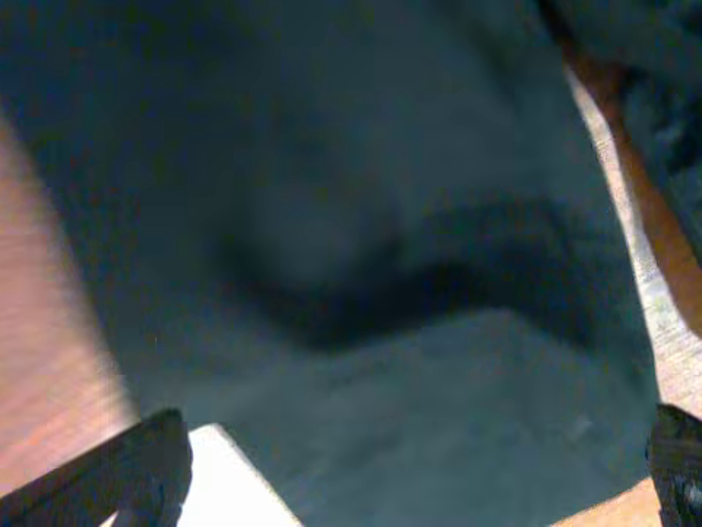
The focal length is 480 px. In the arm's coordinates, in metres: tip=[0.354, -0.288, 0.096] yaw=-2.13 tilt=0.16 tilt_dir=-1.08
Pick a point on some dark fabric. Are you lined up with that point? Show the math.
Dark fabric: pixel (319, 169)
Spot straight below the gripper: (400, 269)
Offset right in the picture ≈ -0.029 m
Offset up in the picture ≈ 0.039 m
Picture right, in the arm's axes = (cos(yaw), sin(yaw)) = (cos(-2.13), sin(-2.13)) = (-0.531, -0.848)
Picture up, in the arm's axes = (-sin(yaw), cos(yaw)) = (0.848, -0.531)
Move = offset right × picture right + offset up × picture up = -0.029 × (-0.531, -0.848) + 0.039 × (0.848, -0.531) = (0.048, 0.004) m
Target = tip + move = (0.354, -0.288) + (0.048, 0.004) = (0.402, -0.284) m
Length of the move = √(0.048² + 0.004²) = 0.048 m
Lined up (within 0.02 m)? 0.048 ≥ 0.02, so no
